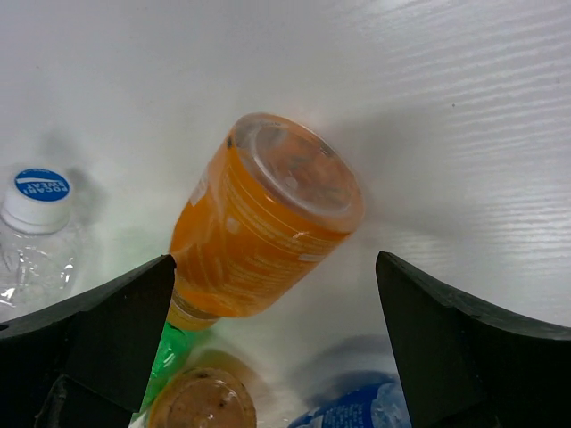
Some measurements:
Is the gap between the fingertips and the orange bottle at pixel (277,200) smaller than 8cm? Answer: yep
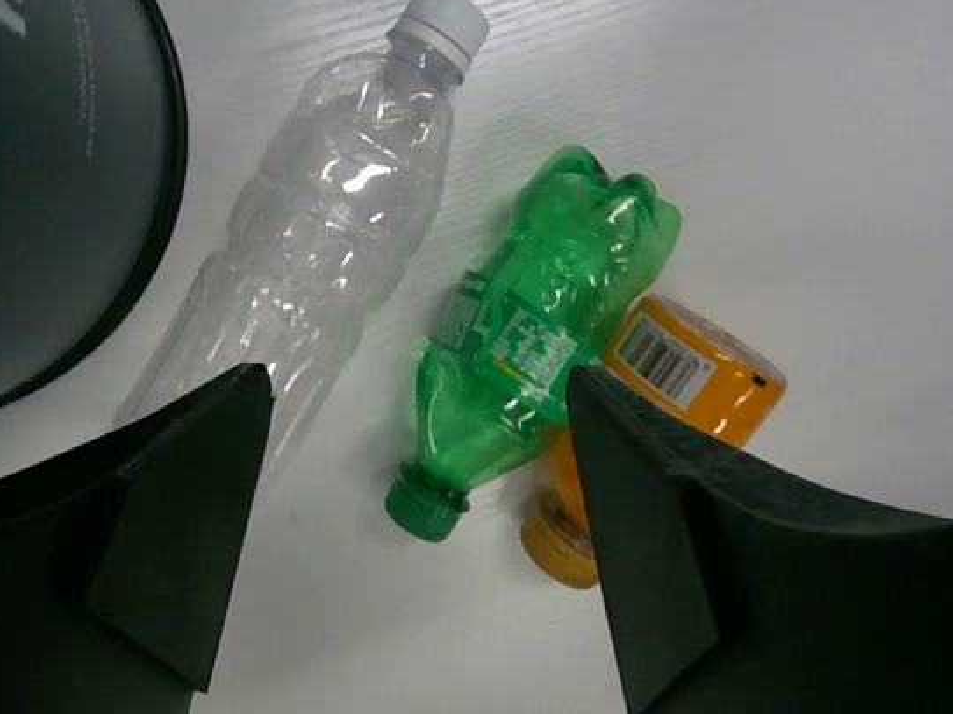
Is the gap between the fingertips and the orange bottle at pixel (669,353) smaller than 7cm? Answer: nope
